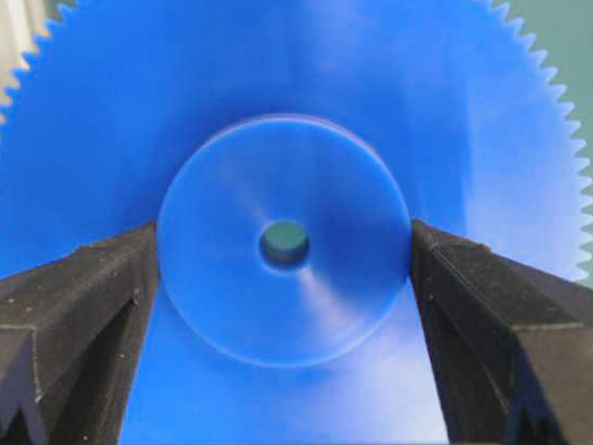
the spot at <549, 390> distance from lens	8cm.
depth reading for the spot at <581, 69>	27cm.
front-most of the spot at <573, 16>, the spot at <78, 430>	The spot at <78, 430>.
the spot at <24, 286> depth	11cm.
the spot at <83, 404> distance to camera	12cm.
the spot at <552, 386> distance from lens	8cm.
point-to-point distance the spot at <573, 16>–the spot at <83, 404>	24cm.
